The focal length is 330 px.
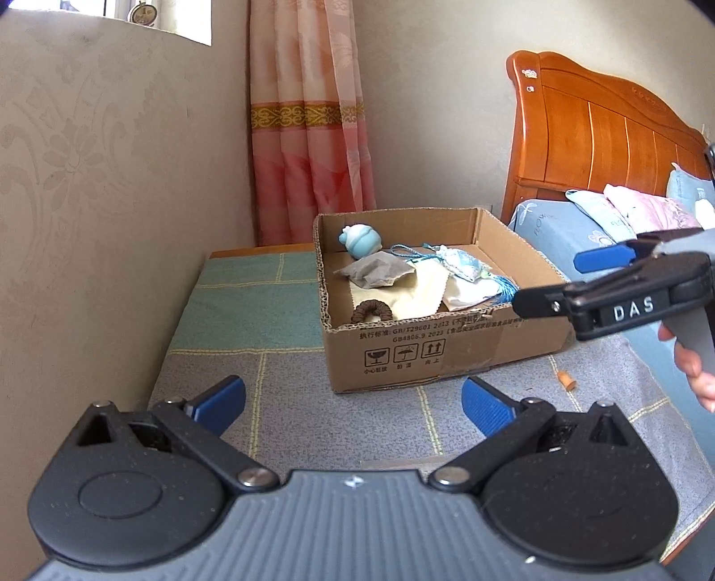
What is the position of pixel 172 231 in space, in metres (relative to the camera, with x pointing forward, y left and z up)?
(0.376, 0.232, 0.089)

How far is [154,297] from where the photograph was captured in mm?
329

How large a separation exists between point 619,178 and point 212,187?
1.56 m

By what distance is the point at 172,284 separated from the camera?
377 mm

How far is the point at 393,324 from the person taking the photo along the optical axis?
0.25 meters

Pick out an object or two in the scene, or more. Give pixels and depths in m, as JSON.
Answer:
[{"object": "brown scrunchie", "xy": [372, 312], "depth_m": 0.344}, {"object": "blue plush toy", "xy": [360, 242], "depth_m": 0.426}, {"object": "patchwork table cloth", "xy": [250, 313], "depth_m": 0.381}, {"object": "blue tasselled sachet", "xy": [467, 266], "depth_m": 0.383}, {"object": "open cardboard box", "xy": [429, 353], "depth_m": 0.275}, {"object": "grey cloth", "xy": [380, 271], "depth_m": 0.379}]

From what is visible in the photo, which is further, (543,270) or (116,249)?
(543,270)

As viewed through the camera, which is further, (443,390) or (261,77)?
(261,77)

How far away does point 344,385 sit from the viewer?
0.28 metres

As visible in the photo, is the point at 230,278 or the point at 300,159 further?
the point at 300,159

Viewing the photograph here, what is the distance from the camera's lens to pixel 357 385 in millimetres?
283

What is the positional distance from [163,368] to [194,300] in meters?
0.12

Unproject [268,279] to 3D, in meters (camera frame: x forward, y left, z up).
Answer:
(0.438, 0.114, 0.028)

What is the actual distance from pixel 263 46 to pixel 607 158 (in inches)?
53.64

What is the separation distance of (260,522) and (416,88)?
4.327 feet

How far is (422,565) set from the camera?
0.122ft

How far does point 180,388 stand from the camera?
0.29 meters

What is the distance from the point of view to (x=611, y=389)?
0.27 m
